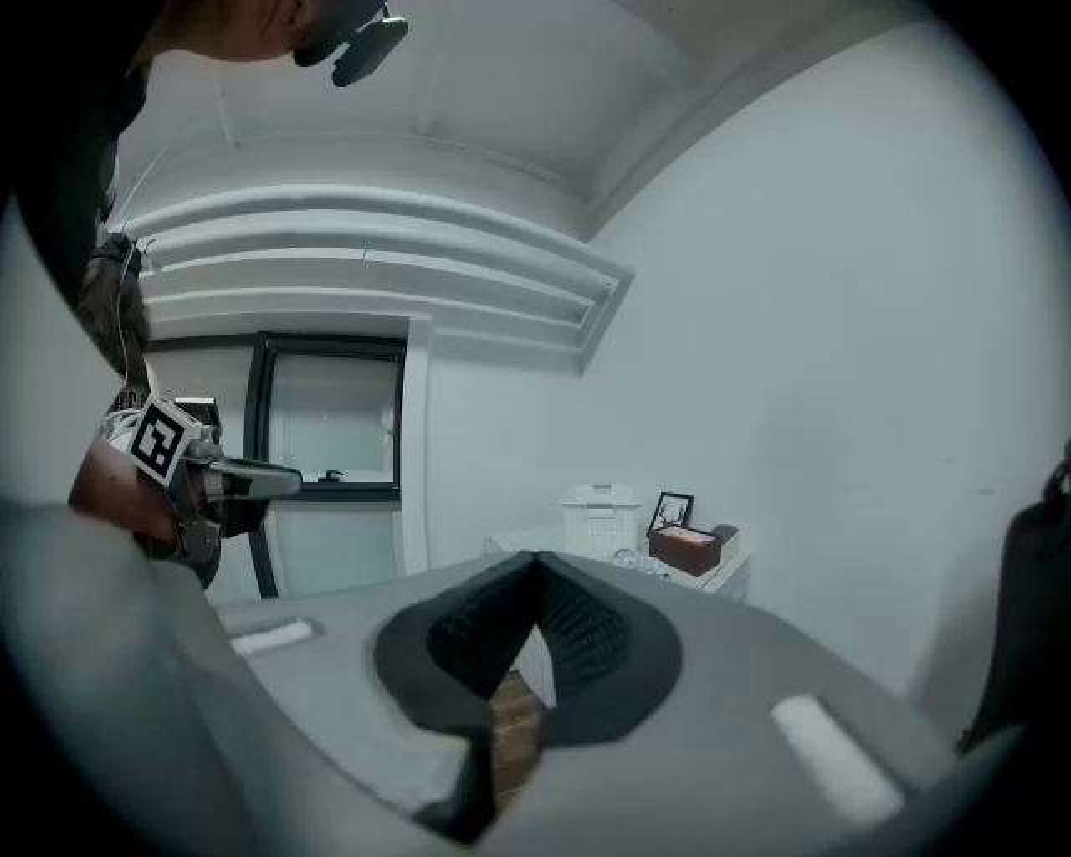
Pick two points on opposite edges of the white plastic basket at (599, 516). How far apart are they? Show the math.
True size ~ 22.2 cm
Edges: (564, 523), (636, 523)
Size in the image = 636 - 564 = 72 px
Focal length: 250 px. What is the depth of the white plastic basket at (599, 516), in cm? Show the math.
Depth = focal length * true size / size in the image = 250 * 22.2 / 72 = 77.1 cm
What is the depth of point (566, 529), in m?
0.770
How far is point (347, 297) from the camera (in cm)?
103.5
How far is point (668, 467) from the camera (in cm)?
101.8
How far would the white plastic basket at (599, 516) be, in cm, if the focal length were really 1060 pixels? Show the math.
Depth = focal length * true size / size in the image = 1060 * 22.2 / 72 = 326.8 cm
